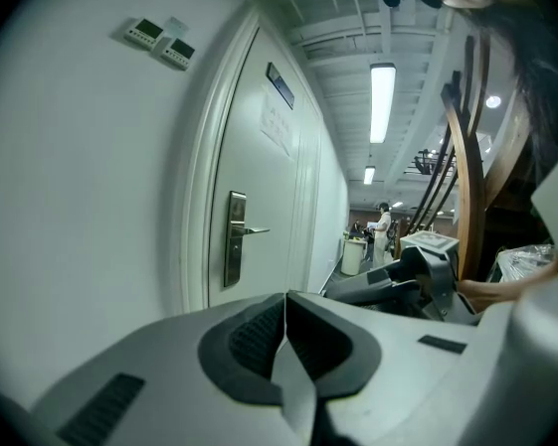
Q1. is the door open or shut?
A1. it looks shut

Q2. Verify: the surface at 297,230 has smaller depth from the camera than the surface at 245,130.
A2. No

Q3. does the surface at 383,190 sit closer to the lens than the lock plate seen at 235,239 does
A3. No

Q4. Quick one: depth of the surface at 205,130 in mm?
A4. Maybe 344 mm.

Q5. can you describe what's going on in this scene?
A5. it's a wide, distorted view of an indoor workspace, with a pale wall and a door on the left and a long space stretching back on the right. a person in light clothes stands in the background under long ceiling lights, and there are curved wooden pieces and some grey equipment on the right. part of a grey and black gripper fills the bottom of the view.

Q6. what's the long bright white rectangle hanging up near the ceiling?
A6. it's a ceiling light that's switched on.

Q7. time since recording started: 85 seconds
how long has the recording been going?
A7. 85 seconds

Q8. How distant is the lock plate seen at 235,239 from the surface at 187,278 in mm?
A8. It comes to 198 mm.

